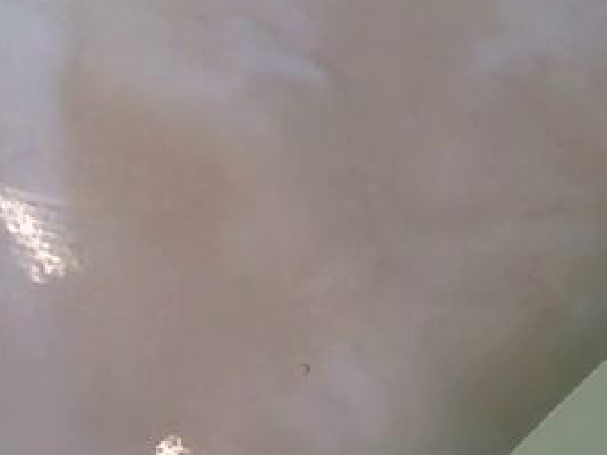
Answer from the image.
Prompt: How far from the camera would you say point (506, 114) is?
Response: 13.1 cm

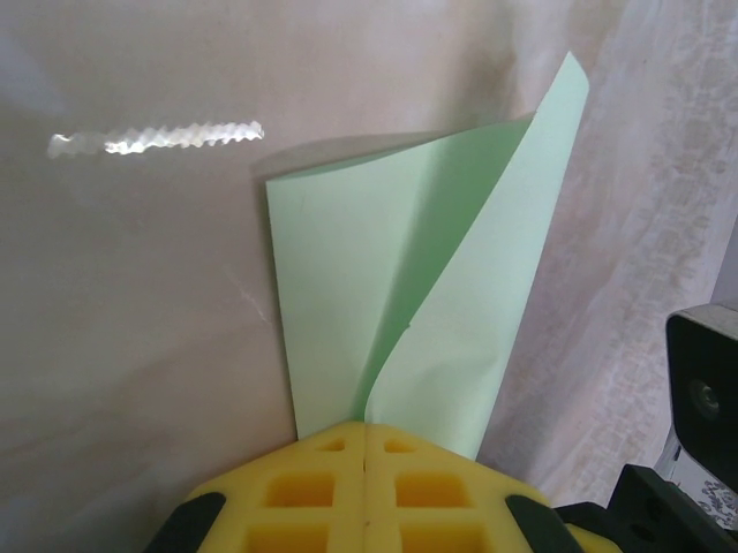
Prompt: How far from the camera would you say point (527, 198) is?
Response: 10.5 cm

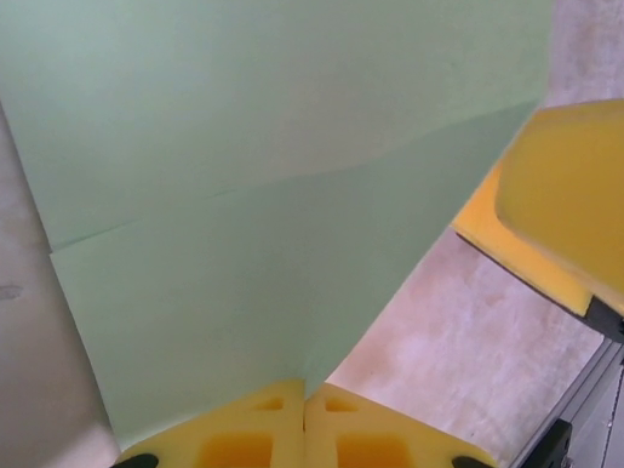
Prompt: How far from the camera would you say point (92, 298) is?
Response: 8.6 cm

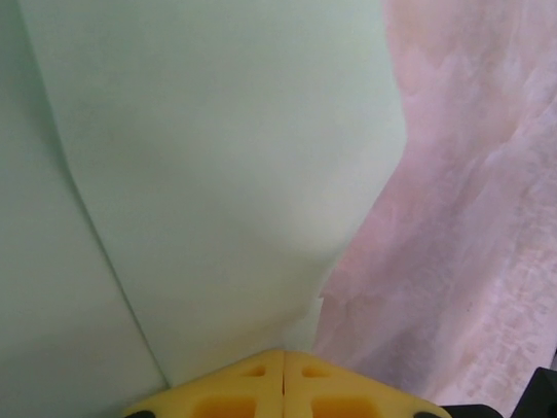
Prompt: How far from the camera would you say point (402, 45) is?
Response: 9.3 cm

